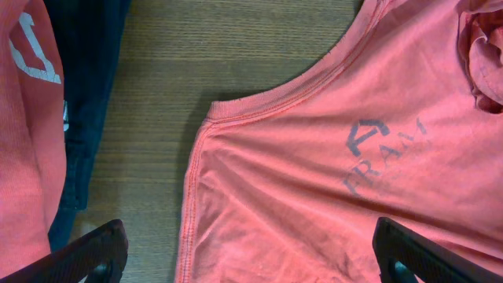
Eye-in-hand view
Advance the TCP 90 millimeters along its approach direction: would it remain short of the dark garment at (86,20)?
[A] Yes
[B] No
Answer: A
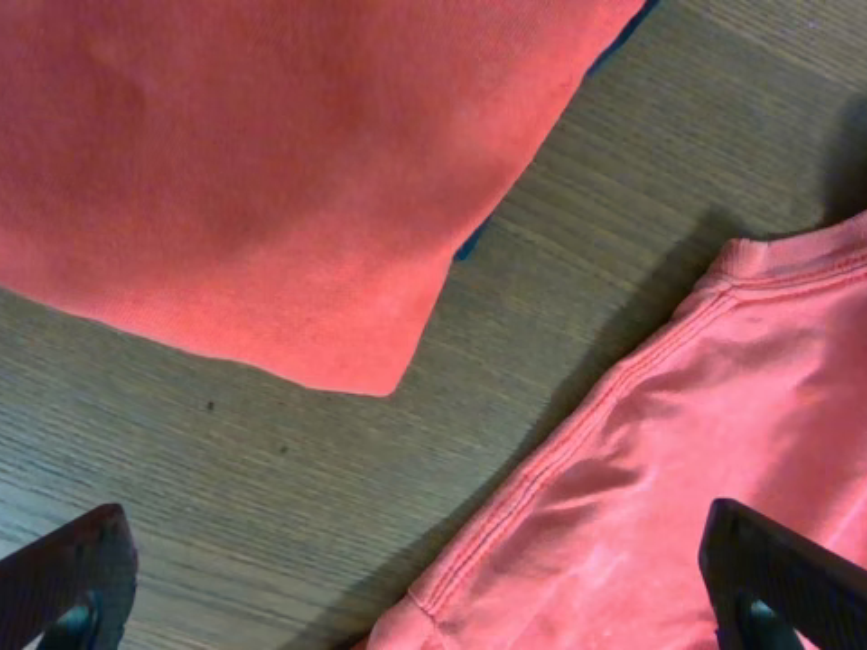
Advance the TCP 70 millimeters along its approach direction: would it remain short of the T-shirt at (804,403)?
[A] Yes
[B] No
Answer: A
